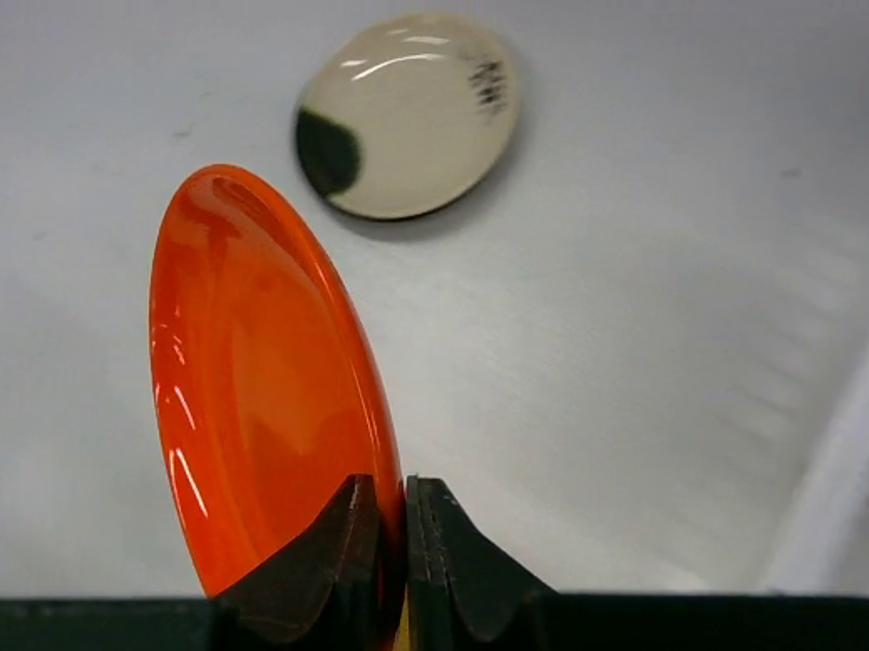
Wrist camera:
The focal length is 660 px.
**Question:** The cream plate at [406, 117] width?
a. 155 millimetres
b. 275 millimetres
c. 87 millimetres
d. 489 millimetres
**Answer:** a

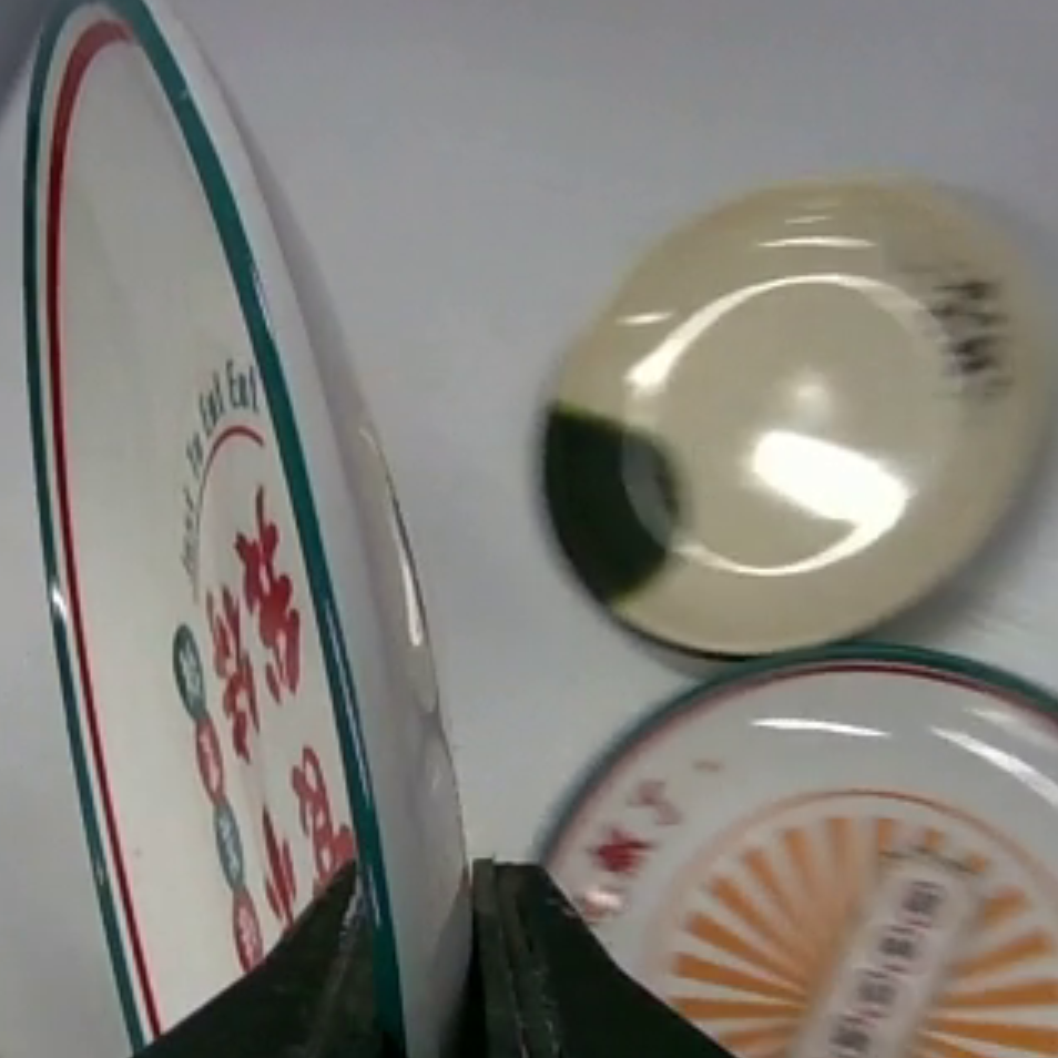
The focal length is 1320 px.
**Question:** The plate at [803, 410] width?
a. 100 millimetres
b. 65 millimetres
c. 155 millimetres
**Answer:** c

